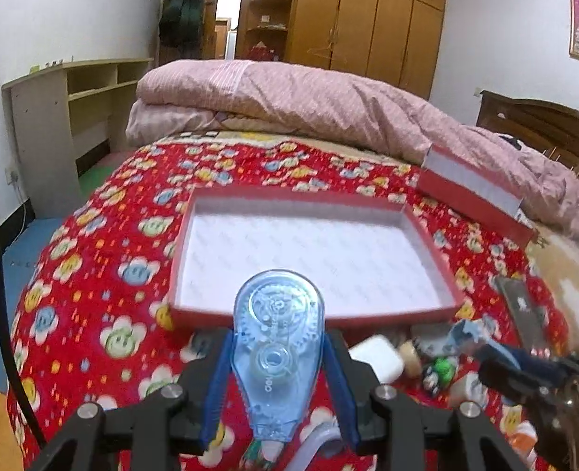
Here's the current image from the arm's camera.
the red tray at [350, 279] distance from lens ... 292mm
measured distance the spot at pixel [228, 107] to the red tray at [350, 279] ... 652mm
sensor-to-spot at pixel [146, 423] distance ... 56mm
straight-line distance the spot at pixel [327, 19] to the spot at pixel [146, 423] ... 3140mm
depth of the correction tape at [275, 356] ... 107mm
